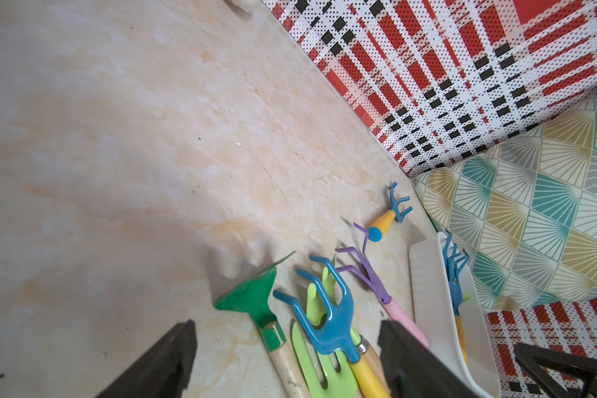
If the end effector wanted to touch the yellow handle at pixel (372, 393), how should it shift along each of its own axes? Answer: 9.3 centimetres right, 19.3 centimetres down and 7.2 centimetres forward
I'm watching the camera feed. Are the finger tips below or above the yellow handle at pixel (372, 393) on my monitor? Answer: Above
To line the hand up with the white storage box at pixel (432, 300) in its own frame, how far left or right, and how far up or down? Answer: 24.5 centimetres right and 22.3 centimetres down
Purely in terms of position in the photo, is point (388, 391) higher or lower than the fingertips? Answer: Lower
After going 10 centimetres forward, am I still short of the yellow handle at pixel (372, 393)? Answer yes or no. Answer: No
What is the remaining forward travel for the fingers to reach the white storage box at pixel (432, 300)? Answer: Approx. 21.4 centimetres
